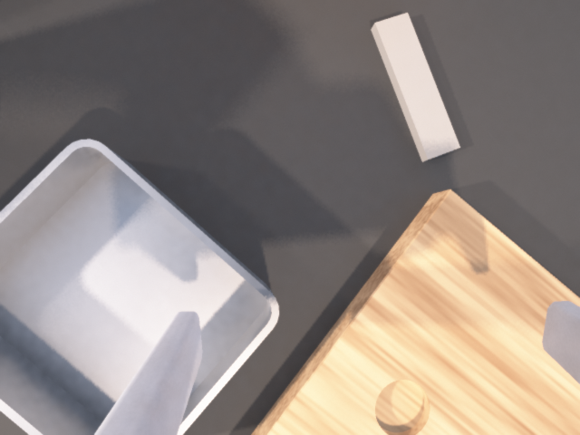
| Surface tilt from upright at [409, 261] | 90 deg |
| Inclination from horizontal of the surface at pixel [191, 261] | 0 deg |
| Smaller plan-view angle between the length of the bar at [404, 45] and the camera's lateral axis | 69 deg |
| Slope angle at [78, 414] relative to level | 90 deg |
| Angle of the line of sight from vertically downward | 8 deg |
